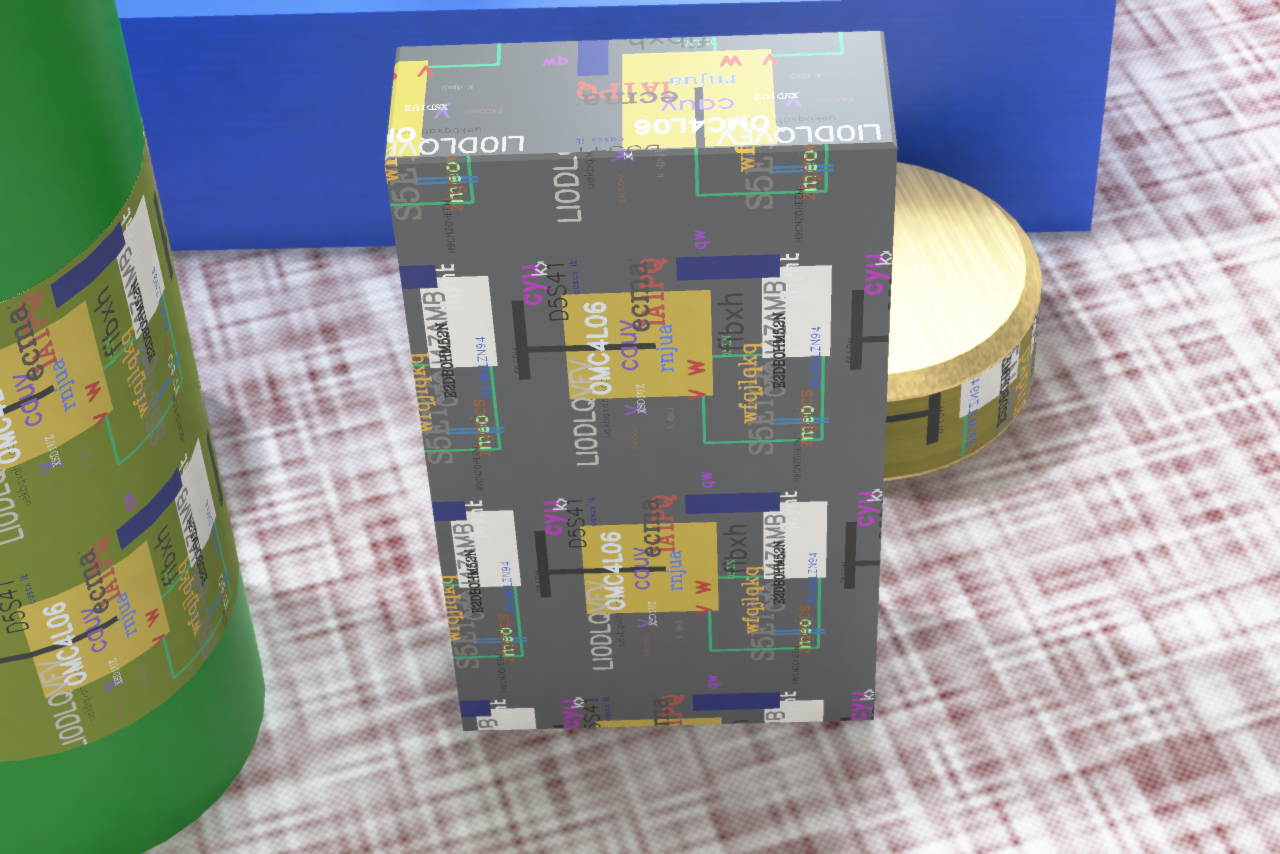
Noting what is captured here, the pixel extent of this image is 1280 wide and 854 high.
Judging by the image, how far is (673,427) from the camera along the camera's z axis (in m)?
0.499

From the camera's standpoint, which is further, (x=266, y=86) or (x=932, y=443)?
(x=266, y=86)

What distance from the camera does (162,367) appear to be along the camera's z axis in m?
0.482

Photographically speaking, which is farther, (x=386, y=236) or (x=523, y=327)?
(x=386, y=236)

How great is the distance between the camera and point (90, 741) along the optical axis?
516 mm

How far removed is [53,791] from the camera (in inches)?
20.58

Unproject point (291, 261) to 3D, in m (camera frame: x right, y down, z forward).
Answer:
(-0.091, -0.043, 0.678)

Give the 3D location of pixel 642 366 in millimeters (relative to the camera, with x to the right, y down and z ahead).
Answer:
(0, -11, 487)

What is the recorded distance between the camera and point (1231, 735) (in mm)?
557

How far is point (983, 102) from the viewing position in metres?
0.645

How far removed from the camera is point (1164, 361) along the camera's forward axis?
639mm

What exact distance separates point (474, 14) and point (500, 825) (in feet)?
0.659

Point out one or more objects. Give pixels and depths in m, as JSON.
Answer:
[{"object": "box", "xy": [651, 369], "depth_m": 0.488}]

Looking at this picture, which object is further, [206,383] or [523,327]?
[206,383]

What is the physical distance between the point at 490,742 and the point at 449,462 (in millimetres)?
85

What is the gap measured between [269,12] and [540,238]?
7.53 inches

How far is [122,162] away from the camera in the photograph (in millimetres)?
451

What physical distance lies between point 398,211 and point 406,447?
17.4 centimetres
